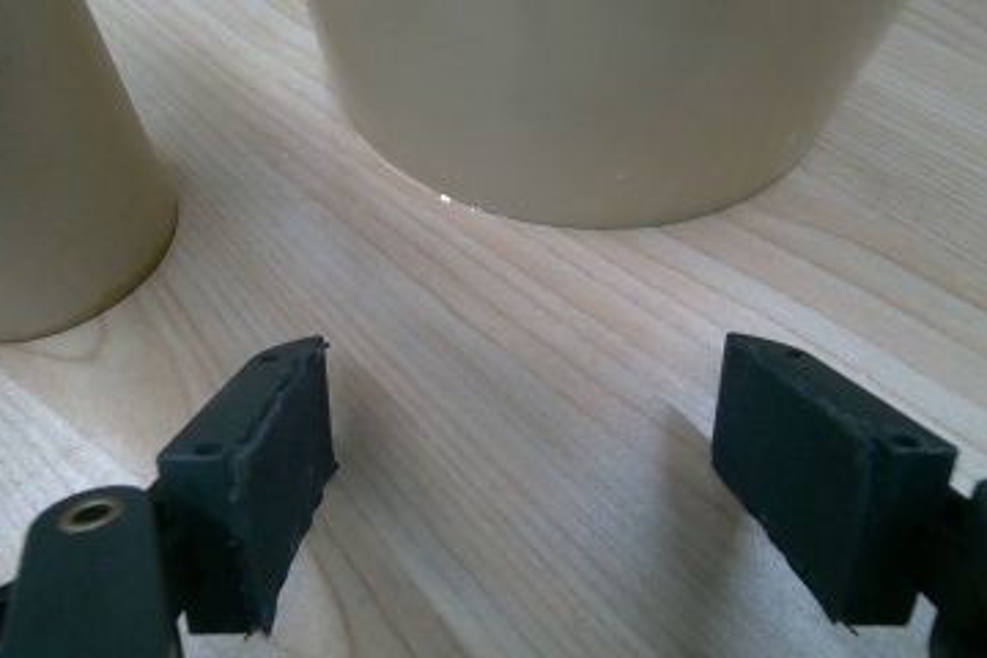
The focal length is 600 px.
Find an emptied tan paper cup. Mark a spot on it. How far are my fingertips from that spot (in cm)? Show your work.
Where the fingertips would meet: pixel (520, 363), depth: about 11.2 cm
Emptied tan paper cup: pixel (582, 113), depth: about 10.6 cm
Ahead = object depth - fingertip depth = 10.6 - 11.2 = -0.6 cm
Right of the fingertips: about 1.1 cm
Down from the fingertips: about -4.5 cm
Distance = sqrt(ahead^2 + right^2 + down^2) = sqrt((-0.6)^2 + 1.1^2 + (-4.5)^2) = 4.7 cm
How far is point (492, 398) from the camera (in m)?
0.111
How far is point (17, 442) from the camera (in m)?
0.106
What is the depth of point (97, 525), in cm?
5.4
